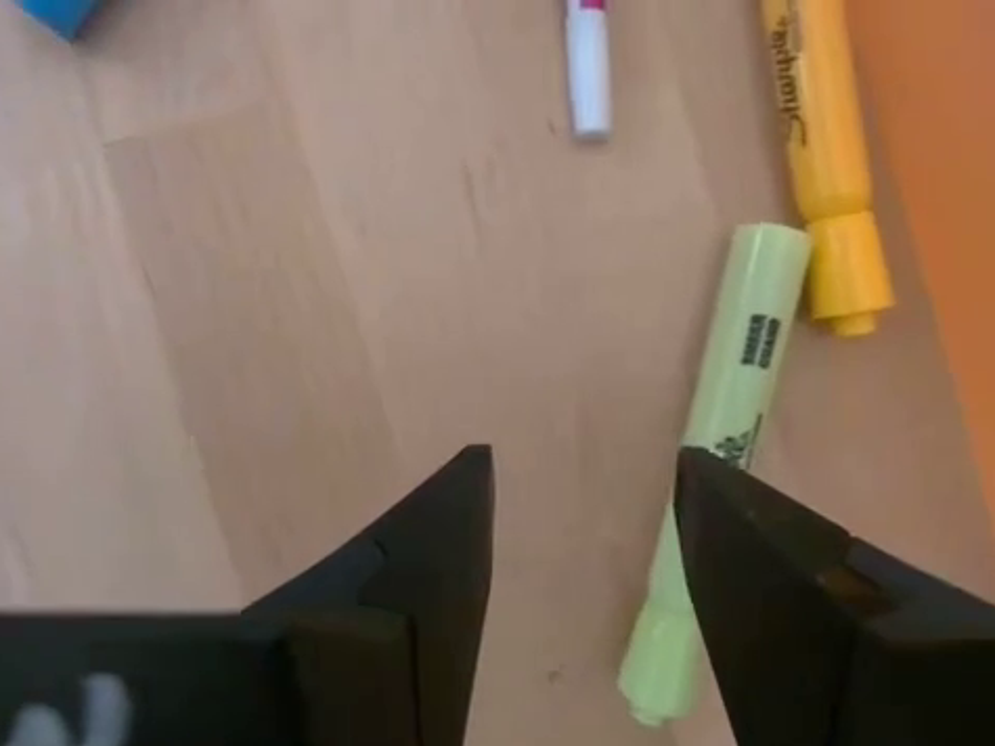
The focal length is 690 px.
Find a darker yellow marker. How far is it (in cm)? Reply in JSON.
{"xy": [817, 156], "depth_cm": 15.9}
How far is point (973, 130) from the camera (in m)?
0.174
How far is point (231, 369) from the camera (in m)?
0.169
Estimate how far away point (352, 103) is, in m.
0.169
